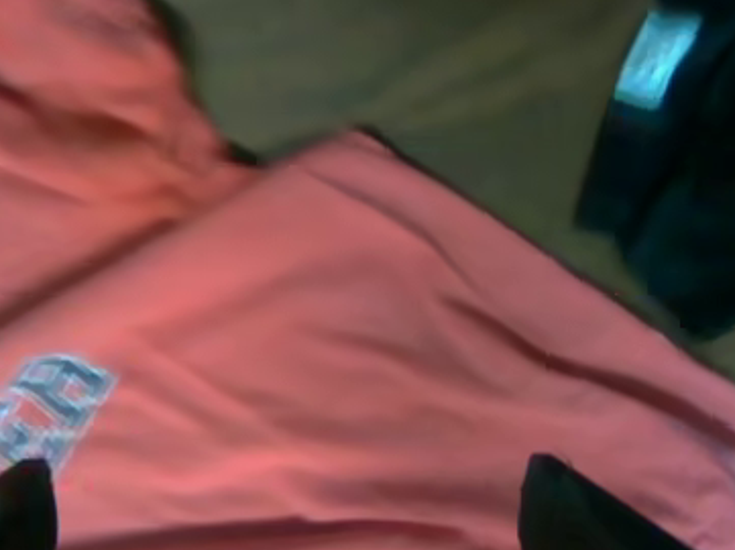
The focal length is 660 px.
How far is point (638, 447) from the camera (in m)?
0.318
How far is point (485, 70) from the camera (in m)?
0.311
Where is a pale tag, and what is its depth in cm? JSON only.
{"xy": [656, 58], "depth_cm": 30.5}
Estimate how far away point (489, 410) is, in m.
0.322
